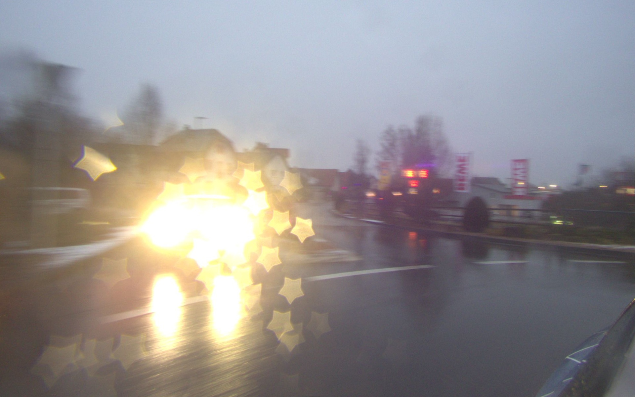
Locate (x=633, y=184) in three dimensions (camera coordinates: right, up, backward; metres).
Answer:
(21.92, 0.65, -22.50)

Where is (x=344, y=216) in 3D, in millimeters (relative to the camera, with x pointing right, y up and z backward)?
(2608, -1734, -27301)

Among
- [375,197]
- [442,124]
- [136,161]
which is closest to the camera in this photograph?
[136,161]

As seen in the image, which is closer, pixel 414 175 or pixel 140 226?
pixel 140 226

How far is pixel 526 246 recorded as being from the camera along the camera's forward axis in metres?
11.8

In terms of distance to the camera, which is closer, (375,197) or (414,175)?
(414,175)

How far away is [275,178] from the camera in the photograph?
64732mm

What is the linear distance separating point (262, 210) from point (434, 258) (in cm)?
960

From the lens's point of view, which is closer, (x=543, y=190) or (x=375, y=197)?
(x=375, y=197)

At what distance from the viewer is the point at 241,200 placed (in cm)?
4958

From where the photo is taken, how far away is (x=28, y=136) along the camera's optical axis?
13646mm

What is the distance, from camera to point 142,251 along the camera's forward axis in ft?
25.5

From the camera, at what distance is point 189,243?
7153 millimetres

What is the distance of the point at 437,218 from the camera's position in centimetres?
2103

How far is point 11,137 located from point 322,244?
12.0 m

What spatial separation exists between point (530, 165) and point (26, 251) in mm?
41214

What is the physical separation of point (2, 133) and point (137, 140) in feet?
15.8

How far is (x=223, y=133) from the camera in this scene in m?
49.3

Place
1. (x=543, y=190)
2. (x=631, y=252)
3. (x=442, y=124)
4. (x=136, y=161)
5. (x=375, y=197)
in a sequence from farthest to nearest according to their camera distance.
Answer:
(x=543, y=190) > (x=375, y=197) > (x=442, y=124) > (x=136, y=161) > (x=631, y=252)

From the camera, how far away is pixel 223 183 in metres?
49.4

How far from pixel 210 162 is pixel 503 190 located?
57209 millimetres

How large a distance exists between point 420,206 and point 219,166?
37604 mm

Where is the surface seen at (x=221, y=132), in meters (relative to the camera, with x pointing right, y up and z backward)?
(-13.74, 8.96, -49.18)
